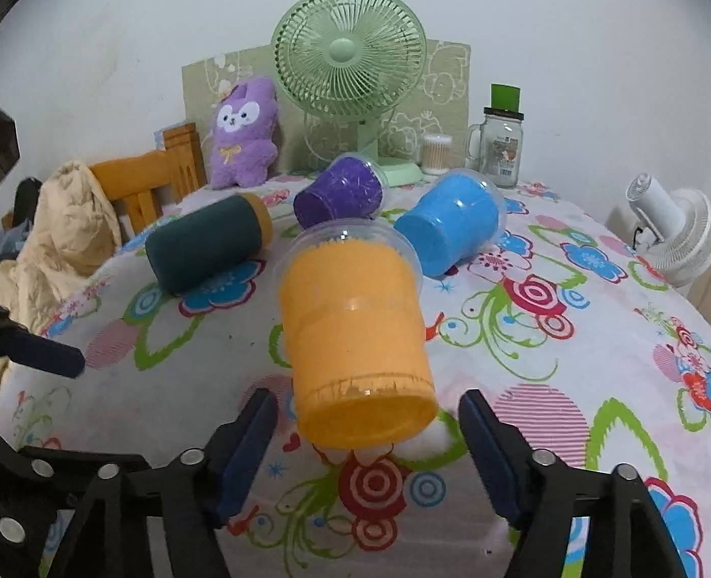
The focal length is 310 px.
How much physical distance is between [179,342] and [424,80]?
0.61 m

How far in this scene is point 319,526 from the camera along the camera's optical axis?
0.304 ft

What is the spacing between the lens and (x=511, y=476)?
0.203ft

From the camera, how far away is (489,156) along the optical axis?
46.4 cm

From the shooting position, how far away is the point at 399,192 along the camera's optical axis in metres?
0.43

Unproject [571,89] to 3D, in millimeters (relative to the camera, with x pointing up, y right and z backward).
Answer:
(465, 476, -469)

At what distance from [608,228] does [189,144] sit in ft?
3.42

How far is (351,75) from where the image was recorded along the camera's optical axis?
0.34m

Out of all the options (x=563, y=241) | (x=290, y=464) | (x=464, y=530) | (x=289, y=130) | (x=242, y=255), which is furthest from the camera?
(x=289, y=130)

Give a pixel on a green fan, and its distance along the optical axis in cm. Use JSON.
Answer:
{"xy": [350, 52], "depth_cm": 31.7}

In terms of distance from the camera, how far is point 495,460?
71mm

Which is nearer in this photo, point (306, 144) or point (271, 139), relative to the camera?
point (271, 139)

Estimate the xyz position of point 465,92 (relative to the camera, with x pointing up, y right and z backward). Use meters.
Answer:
(0.404, 0.216, -0.513)

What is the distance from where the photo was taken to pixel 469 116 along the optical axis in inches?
21.30

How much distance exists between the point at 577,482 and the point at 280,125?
671 millimetres

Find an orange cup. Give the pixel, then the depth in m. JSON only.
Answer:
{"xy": [355, 341], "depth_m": 0.101}

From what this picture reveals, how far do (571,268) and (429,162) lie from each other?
14.40 inches

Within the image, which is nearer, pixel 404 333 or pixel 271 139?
pixel 404 333

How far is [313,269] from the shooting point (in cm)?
12.4

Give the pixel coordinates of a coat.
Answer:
(51, 235)
